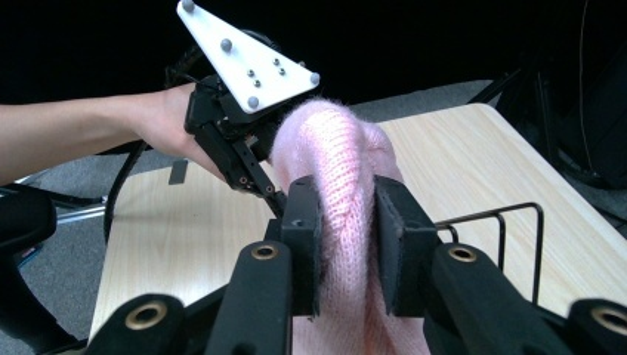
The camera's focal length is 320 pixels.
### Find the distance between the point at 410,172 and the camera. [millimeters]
454 mm

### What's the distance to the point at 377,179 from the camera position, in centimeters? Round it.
10 cm

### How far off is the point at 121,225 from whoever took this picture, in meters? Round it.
0.42 m

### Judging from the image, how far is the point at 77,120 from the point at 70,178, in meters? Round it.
1.46 m

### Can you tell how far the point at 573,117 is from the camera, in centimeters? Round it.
123 cm

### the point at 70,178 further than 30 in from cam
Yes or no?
yes

